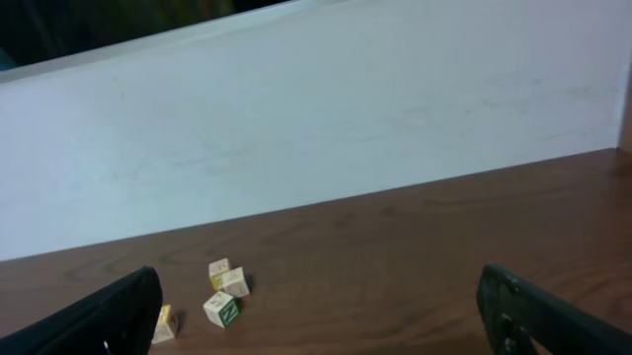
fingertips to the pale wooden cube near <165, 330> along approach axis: 8.4 inches
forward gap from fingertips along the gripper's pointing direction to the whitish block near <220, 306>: 9.0 inches
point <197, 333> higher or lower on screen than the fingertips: lower
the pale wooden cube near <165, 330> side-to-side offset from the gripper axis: left: 7.5 inches
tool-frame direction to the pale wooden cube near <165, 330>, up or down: down
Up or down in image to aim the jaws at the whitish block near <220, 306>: down
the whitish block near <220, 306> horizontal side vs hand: left
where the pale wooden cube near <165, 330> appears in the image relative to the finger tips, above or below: below
